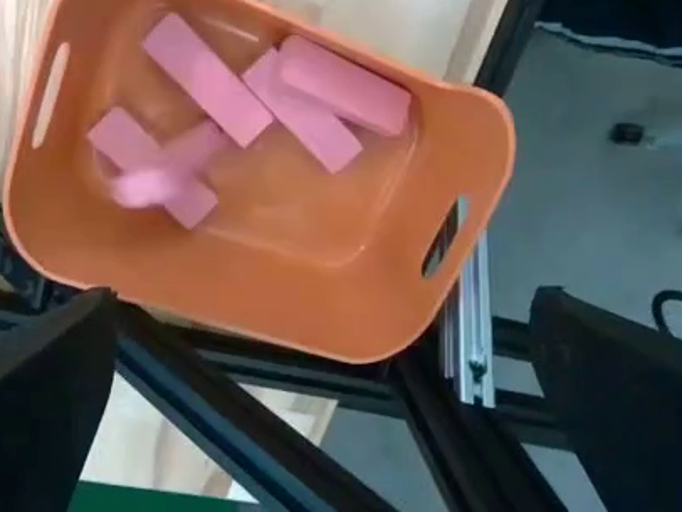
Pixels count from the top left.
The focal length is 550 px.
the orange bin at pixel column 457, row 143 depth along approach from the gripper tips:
17.7 centimetres
